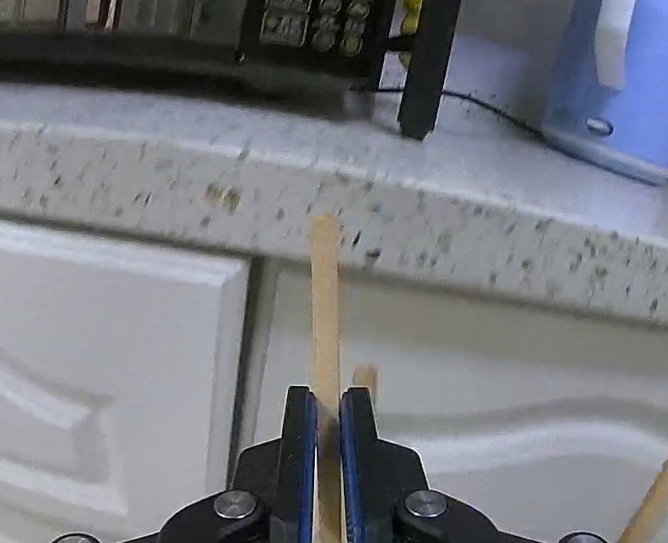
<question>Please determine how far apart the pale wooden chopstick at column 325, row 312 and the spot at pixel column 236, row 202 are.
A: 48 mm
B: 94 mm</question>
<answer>B</answer>
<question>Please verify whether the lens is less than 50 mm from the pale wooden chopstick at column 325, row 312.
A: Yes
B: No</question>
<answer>B</answer>
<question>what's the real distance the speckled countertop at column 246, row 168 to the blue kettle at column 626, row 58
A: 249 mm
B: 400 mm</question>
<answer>B</answer>
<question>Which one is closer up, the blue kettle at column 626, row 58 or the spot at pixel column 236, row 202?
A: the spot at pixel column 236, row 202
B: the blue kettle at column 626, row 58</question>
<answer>A</answer>
